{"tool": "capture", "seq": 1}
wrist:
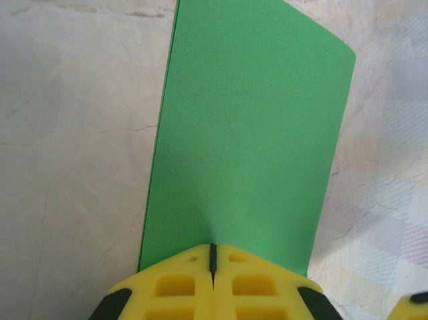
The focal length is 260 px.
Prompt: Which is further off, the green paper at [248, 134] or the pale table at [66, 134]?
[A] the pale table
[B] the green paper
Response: [B]

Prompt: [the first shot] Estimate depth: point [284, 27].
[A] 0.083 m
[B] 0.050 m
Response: [A]

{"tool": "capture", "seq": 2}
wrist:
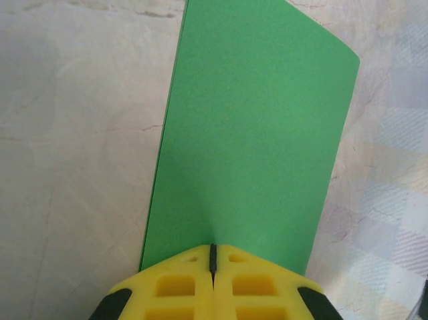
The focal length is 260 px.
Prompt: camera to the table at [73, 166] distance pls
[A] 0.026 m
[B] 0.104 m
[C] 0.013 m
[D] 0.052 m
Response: [D]

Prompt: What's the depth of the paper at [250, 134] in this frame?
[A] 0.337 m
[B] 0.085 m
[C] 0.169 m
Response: [B]

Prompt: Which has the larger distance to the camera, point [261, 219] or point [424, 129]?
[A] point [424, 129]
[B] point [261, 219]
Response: [A]

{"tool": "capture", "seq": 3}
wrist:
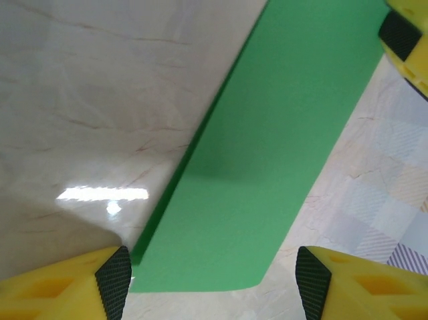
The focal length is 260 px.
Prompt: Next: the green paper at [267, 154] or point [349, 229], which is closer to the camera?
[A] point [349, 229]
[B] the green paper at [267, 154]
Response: [B]

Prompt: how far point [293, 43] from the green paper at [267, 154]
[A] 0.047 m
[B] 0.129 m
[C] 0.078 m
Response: [A]

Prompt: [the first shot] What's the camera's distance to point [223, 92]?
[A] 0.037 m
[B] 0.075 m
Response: [B]

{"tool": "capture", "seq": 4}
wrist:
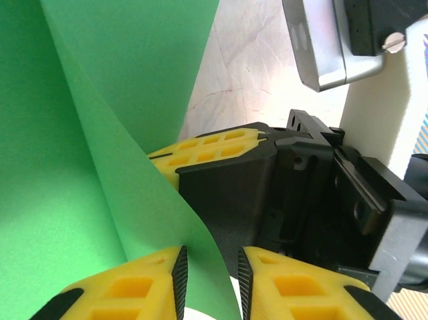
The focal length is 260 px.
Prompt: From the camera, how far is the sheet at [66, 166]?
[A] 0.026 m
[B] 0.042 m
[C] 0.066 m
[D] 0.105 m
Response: [D]

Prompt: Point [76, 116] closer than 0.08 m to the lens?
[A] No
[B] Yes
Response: [A]

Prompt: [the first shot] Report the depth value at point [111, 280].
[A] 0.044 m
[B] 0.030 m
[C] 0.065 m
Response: [C]

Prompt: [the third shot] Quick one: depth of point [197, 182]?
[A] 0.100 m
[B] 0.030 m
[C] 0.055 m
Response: [A]

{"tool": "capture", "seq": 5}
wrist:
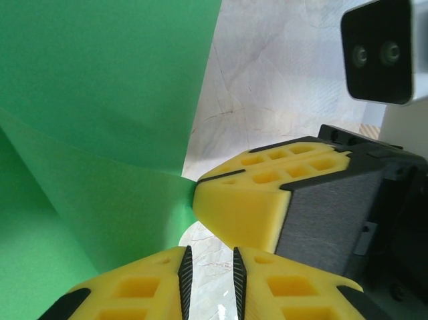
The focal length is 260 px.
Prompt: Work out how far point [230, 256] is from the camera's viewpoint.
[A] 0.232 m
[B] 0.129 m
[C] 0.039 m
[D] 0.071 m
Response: [A]

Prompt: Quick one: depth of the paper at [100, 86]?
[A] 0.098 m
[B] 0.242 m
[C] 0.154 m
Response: [A]

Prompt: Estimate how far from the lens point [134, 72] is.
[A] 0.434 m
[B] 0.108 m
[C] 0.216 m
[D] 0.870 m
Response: [B]

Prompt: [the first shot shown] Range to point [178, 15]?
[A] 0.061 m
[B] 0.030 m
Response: [A]

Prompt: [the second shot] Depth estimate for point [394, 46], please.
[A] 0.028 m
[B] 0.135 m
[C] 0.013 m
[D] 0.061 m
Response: [B]

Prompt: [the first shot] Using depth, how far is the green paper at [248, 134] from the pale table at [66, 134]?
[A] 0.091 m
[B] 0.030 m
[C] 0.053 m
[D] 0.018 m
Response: [C]

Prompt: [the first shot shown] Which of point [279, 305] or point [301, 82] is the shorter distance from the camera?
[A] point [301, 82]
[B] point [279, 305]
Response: [B]

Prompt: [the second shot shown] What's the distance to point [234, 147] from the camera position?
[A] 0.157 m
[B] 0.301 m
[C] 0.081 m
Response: [C]

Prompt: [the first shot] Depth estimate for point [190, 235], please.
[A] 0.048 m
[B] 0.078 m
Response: [B]

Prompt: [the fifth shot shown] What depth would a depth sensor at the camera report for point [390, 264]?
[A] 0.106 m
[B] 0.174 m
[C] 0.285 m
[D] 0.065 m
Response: [A]

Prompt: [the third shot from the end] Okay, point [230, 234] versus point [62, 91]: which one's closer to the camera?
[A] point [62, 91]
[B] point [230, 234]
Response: [A]

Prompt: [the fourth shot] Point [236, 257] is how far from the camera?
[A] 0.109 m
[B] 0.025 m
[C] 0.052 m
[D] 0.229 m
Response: [A]

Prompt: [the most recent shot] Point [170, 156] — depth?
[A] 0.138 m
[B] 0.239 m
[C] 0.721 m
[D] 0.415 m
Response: [A]

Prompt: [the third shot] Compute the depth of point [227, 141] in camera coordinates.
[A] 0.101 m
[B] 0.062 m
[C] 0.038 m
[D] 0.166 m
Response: [A]

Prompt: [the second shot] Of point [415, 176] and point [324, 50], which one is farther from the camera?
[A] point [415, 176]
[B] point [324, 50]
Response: [A]

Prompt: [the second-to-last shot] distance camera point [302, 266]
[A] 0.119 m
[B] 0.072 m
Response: [B]

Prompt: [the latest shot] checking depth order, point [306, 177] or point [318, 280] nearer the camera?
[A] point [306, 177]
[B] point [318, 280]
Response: [B]

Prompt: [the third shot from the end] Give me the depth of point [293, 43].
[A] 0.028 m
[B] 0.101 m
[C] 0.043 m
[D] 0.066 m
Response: [B]

